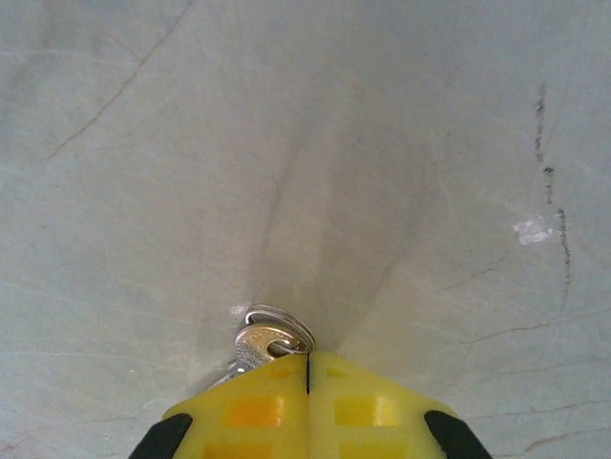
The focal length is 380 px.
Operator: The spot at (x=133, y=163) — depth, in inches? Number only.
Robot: 3
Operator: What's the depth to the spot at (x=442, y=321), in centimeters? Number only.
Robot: 8
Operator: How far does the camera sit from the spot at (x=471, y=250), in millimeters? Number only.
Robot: 73
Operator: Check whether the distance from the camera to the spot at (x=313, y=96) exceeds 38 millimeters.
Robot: Yes
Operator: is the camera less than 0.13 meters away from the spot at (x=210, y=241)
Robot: Yes
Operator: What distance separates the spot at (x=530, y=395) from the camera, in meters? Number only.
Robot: 0.09
